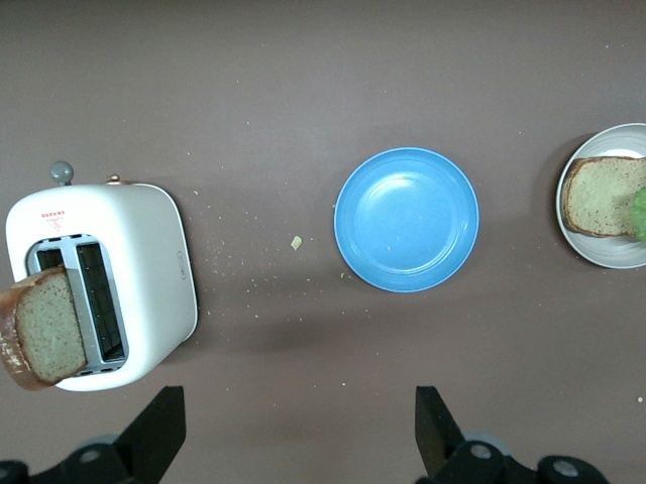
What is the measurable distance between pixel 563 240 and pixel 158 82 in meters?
0.613

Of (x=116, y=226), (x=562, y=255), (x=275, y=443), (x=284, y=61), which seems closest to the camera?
(x=116, y=226)

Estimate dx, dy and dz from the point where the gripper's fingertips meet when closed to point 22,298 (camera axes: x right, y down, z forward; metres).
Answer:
(-0.262, -0.015, 0.183)

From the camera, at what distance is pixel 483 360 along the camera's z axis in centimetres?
58.5

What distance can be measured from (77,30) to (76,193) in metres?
0.282

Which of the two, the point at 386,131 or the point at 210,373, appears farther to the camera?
the point at 210,373

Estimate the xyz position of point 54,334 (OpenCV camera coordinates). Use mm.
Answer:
(-266, 86, 378)

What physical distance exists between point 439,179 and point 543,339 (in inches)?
11.40

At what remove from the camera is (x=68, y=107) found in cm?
53.4

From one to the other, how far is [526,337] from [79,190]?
2.008 feet

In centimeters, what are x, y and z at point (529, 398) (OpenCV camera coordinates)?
(31.0, 23.3, 59.3)

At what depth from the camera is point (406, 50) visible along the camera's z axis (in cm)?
52.8

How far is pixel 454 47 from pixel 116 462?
22.99 inches

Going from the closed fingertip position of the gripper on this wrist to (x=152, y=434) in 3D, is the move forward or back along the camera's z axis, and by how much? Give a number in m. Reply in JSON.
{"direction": "back", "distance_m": 0.042}

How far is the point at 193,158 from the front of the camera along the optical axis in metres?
0.544

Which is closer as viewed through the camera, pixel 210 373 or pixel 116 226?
pixel 116 226

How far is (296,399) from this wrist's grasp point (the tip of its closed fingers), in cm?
46.2

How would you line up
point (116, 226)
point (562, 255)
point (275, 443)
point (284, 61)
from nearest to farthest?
point (116, 226)
point (284, 61)
point (562, 255)
point (275, 443)

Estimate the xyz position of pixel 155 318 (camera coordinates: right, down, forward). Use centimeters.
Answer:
(-18.9, 8.0, 43.2)

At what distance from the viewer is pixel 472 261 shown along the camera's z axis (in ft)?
1.856

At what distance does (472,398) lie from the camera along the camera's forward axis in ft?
1.944

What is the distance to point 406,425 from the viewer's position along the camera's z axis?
0.598 m

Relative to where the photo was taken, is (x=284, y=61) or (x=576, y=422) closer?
(x=284, y=61)

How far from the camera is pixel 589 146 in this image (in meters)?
0.532

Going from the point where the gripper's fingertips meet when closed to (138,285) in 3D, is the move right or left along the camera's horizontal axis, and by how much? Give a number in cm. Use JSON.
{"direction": "left", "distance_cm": 18.8}

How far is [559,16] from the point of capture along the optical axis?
0.523m
